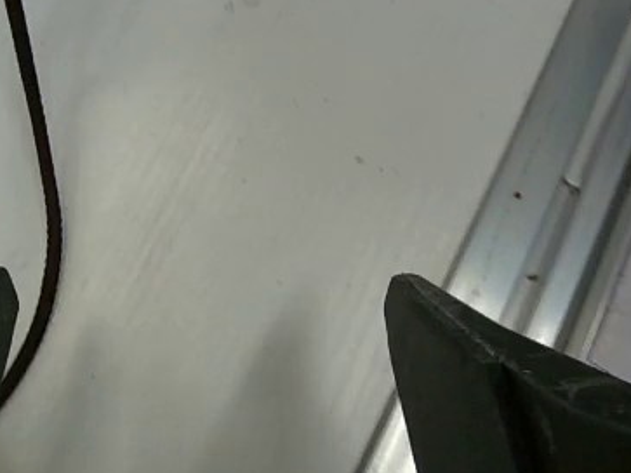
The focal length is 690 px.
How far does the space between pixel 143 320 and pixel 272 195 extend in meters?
0.056

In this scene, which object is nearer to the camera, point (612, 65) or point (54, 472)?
point (54, 472)

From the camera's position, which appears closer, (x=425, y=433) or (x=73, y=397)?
(x=425, y=433)

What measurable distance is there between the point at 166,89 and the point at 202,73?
1.3 centimetres

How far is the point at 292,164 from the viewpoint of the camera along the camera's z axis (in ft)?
0.725

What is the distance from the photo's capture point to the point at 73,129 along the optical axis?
0.695 feet

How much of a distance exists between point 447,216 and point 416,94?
4.3cm

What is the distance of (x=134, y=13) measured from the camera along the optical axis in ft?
0.734

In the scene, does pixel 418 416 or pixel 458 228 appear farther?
pixel 458 228

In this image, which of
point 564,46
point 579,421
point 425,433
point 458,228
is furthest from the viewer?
point 564,46

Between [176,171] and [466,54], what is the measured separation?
10.7 cm

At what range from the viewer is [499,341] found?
0.347 ft

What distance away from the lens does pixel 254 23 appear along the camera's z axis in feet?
0.754

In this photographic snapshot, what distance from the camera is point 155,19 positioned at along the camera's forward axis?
0.225 m

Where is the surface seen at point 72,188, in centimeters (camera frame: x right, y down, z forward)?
(-7.7, -1.5, 20.8)

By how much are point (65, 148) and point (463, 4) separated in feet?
0.478

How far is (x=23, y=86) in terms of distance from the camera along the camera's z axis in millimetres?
212

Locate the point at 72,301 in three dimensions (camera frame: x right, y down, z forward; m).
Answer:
(-0.074, 0.020, 0.200)

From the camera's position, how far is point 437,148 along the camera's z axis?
0.230m

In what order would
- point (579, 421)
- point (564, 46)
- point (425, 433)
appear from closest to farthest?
point (579, 421) → point (425, 433) → point (564, 46)

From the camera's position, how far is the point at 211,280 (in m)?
0.209

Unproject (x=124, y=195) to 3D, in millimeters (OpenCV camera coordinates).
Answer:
(-60, -13, 210)

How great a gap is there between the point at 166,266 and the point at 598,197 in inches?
5.63
